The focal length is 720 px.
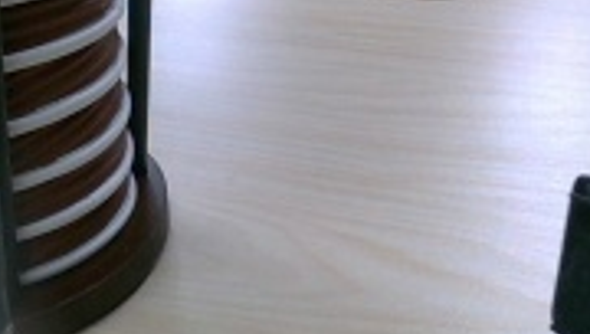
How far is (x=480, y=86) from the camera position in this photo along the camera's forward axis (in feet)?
1.042

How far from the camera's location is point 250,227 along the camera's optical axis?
0.224 m

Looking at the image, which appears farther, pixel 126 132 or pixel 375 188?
pixel 375 188

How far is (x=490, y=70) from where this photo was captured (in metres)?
0.331

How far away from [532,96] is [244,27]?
14.5 cm

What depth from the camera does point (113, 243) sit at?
193 mm

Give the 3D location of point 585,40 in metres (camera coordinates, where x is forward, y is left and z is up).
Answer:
(0.365, -0.140, 0.062)

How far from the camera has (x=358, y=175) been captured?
25.2 cm

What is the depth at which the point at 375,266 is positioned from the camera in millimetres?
210

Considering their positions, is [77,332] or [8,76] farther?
[77,332]

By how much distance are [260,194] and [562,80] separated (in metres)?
0.160

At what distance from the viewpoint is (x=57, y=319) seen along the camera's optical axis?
0.570 ft

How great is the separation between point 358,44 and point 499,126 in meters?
0.095

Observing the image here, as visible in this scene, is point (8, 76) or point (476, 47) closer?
point (8, 76)

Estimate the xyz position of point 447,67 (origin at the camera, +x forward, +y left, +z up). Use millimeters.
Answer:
(335, -68, 46)

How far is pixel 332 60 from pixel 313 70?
1.5 centimetres

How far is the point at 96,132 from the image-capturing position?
0.576ft

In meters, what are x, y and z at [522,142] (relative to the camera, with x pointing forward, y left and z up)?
(0.276, -0.084, 0.009)

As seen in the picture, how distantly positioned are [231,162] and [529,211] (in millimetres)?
101

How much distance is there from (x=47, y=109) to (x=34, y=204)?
2.5cm

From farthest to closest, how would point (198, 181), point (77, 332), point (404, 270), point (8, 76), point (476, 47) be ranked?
point (476, 47), point (198, 181), point (404, 270), point (77, 332), point (8, 76)

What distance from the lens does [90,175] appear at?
0.178m

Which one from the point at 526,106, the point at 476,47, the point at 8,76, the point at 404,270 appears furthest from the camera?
the point at 476,47
